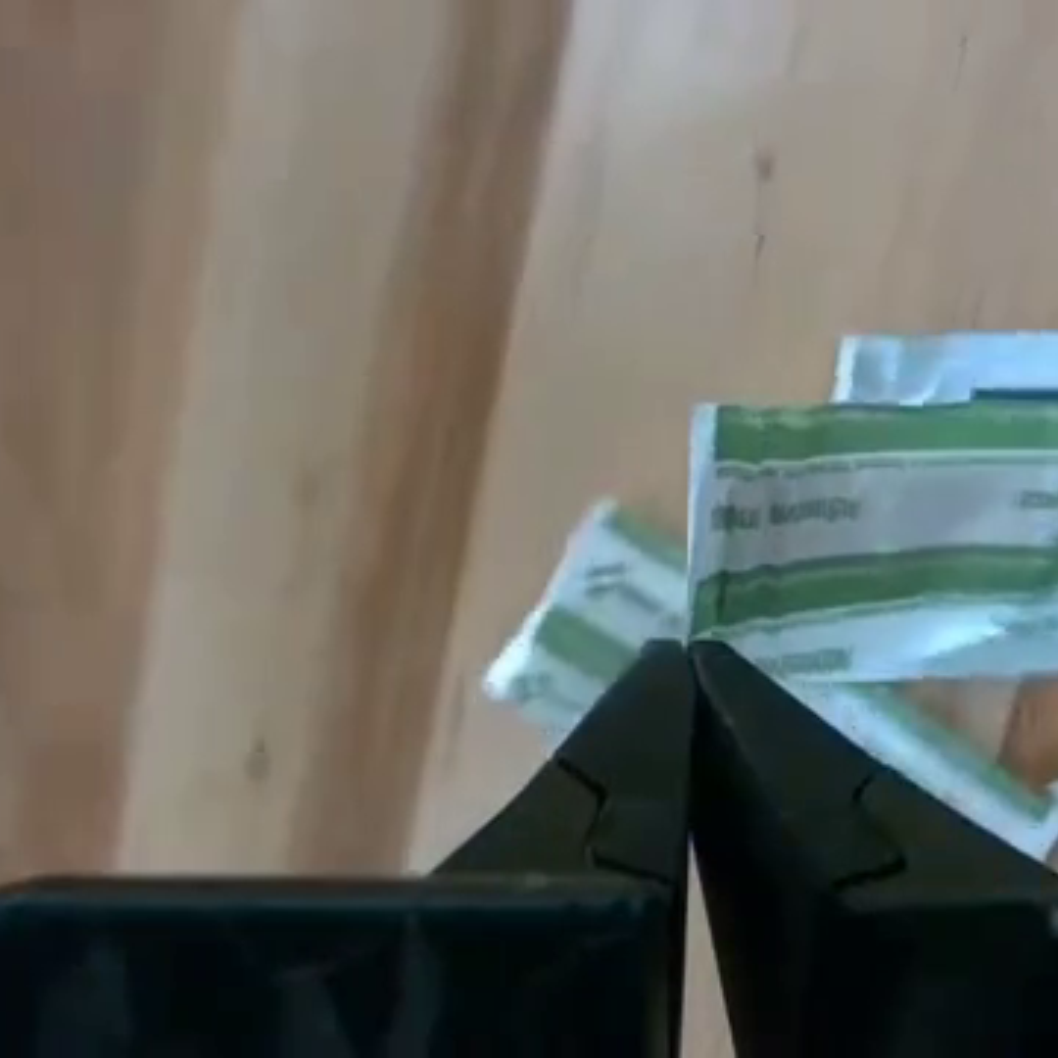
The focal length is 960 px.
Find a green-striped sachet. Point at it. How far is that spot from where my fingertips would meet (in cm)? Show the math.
Where the fingertips would meet: at (687, 703), depth ≈ 11.0 cm
Green-striped sachet: at (921, 542), depth ≈ 14.0 cm
Forward = object depth − fingertip depth = 14.0 − 11.0 = 3.0 cm
Right of the fingertips ≈ 3.7 cm
Down from the fingertips ≈ -1.8 cm
Straight-line distance = √(forward² + right² + down²) = √(3.0² + 3.7² + (-1.8)²) = 5.1 cm
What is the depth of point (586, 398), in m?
0.139
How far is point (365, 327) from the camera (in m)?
0.136
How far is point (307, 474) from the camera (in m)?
0.138
